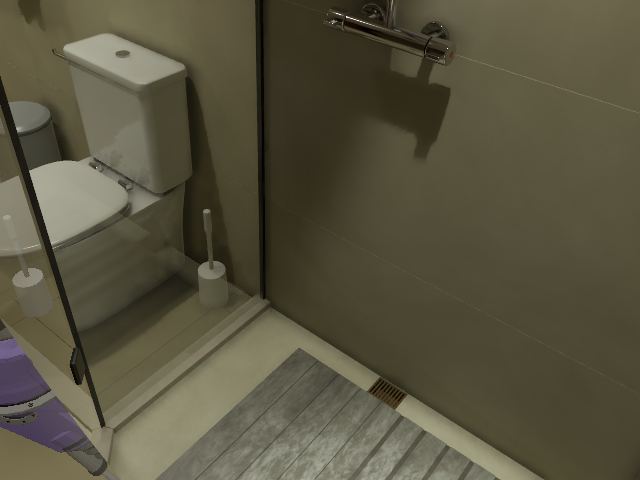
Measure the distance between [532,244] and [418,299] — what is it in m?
0.395

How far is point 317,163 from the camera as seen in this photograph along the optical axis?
1.605m

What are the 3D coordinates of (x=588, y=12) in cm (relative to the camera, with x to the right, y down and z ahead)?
(45.5, -38.5, 101.6)

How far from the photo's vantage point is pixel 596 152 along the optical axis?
1.122 meters

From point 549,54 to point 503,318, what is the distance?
64.5 cm

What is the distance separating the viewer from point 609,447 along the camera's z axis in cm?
144.5

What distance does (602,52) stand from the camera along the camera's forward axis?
40.65 inches

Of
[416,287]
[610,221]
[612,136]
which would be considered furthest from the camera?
[416,287]

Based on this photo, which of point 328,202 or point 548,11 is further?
point 328,202

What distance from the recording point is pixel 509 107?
1187mm

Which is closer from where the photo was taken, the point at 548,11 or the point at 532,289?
the point at 548,11

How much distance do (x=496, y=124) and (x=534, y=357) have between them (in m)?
0.593

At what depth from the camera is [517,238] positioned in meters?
1.323

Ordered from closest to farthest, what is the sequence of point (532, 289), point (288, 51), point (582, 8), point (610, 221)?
1. point (582, 8)
2. point (610, 221)
3. point (532, 289)
4. point (288, 51)

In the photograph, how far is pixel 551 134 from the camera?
1160mm

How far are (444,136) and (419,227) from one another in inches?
10.34

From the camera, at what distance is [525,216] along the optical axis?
128.3 centimetres

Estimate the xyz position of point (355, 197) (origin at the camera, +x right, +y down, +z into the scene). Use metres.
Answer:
(0.093, -0.112, 1.577)

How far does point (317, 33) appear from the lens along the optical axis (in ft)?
4.580

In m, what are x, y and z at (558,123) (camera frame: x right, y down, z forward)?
(0.454, -0.222, 1.141)

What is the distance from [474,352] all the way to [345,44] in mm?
846

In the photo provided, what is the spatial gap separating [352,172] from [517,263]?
0.466 m

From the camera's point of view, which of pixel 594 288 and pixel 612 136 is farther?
pixel 594 288
